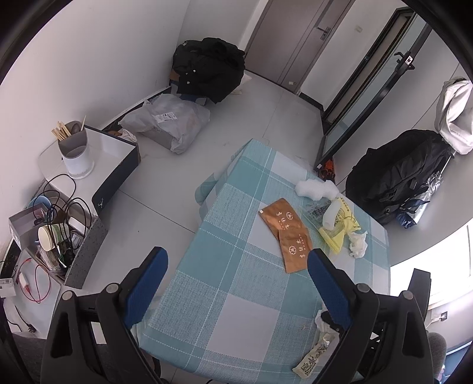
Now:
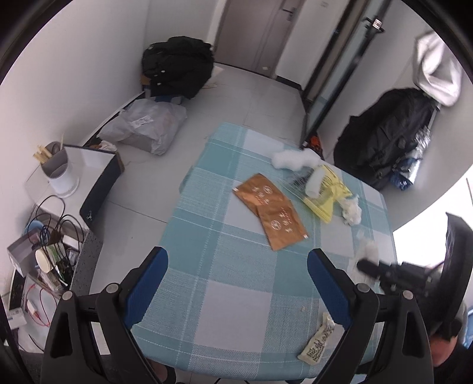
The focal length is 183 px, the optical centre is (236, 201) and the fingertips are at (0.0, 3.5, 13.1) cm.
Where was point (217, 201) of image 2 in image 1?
[243, 220]
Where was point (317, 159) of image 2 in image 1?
[336, 191]
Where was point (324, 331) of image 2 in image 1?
[318, 350]
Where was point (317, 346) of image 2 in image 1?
[310, 362]
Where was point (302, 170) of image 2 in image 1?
[321, 200]
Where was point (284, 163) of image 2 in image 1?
[307, 192]
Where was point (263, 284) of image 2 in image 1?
[273, 302]
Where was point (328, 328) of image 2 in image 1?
[322, 347]
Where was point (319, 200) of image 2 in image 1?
[332, 231]
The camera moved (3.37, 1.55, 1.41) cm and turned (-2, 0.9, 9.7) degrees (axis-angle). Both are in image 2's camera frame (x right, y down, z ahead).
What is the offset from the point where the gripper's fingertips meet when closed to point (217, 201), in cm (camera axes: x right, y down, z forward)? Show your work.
Match in image 1: (243, 220)
Lens distortion: small
Without the rotation = (243, 220) rotated by (2, -0.9, -9.7) degrees = (243, 212)
Parallax in x = 243 - 217 = 26 px
Pixels from centre = 243 - 236 = 7 px
Depth = (focal length × move right - pixels from centre × move ahead) / parallax = (183 × 3.37 - 7 × 1.41) / 26 = (616.71 - 9.87) / 26 = 606.84 / 26 = 23.3 cm
Right of the camera = (x - centre x) × depth / focal length = (217 - 236) × 23.3 / 183 = -2.4 cm
Down from the camera = (y - centre y) × depth / focal length = (201 - 201) × 23.3 / 183 = 0.0 cm
From the fingertips = (right, down, depth) - fingertips = (-2.4, 0.0, 23.3) - (0.0, 3.5, 13.1) = (-2.4, -3.5, 10.2) cm
Would the fingertips close on that exact spot? no
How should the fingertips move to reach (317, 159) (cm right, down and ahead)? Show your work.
Match in image 1: (336, 191)
Lens distortion: too large to triangulate
Depth by eye ≈ 29.7 cm
Right of the camera ≈ 14.6 cm
Down from the camera ≈ -7.6 cm
From the fingertips = (right, down, depth) - fingertips = (14.6, -7.6, 29.7) - (0.0, 3.5, 13.1) = (14.6, -11.1, 16.6) cm
Would the fingertips close on that exact spot? no
